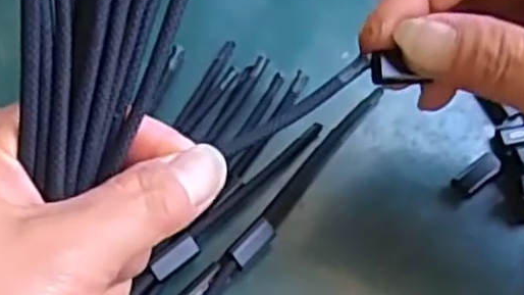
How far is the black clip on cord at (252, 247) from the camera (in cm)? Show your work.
Opposite edges: (270, 223), (236, 264)
Physical size ≈ 1.9 cm
Size in pixels = √((270 − 236)² + (264 − 223)²) = 53 px
Focal length ≈ 780 px
Distance = focal length × physical size / size in pixels = 780 × 1.9 / 53 = 28.0 cm
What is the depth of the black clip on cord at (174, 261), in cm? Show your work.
Opposite edges: (153, 276), (195, 241)
Physical size ≈ 2.0 cm
Size in pixels = √((195 − 153)² + (276 − 241)²) = 55 px
Distance = focal length × physical size / size in pixels = 780 × 2.0 / 55 = 28.4 cm
